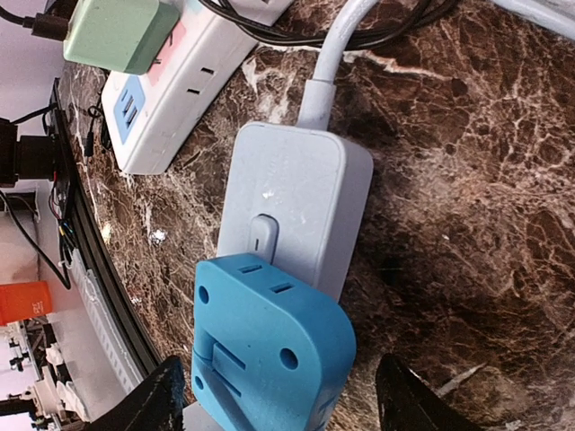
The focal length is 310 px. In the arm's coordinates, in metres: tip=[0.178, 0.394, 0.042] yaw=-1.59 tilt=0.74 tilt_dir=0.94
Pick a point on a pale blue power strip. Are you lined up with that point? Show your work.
Pale blue power strip: at (274, 340)
Going straight down, the gripper lands at: (280, 372)
Error right in the image: about 0.012 m
Error up in the image: about 0.022 m
Image right, in the arm's axes = (cos(yaw), sin(yaw)) = (cos(-1.59), sin(-1.59)) = (-0.019, -1.000)
Image up, in the arm's axes = (-sin(yaw), cos(yaw)) = (1.000, -0.019)
Move = error right * image right + error up * image up = 0.012 * (-0.019, -1.000) + 0.022 * (1.000, -0.019) = (0.022, -0.012) m
Goal = tip + move = (0.178, 0.394) + (0.022, -0.012) = (0.200, 0.382) m
Distance to move = sqrt(0.022^2 + (-0.012)^2) = 0.025 m
Lined up (within 0.02 m)? 0.025 >= 0.02, so no
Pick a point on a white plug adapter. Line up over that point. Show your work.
White plug adapter: at (298, 181)
Going straight down, the gripper lands at: (280, 372)
Error right in the image: about 0.007 m
Error up in the image: about 0.061 m
Image right, in the arm's axes = (cos(yaw), sin(yaw)) = (cos(-1.59), sin(-1.59)) = (-0.019, -1.000)
Image up, in the arm's axes = (-sin(yaw), cos(yaw)) = (1.000, -0.019)
Move = error right * image right + error up * image up = 0.007 * (-0.019, -1.000) + 0.061 * (1.000, -0.019) = (0.061, -0.008) m
Goal = tip + move = (0.178, 0.394) + (0.061, -0.008) = (0.239, 0.386) m
Distance to move = sqrt(0.061^2 + (-0.008)^2) = 0.062 m
Lined up to begin with (within 0.02 m)? 0.062 >= 0.02, so no
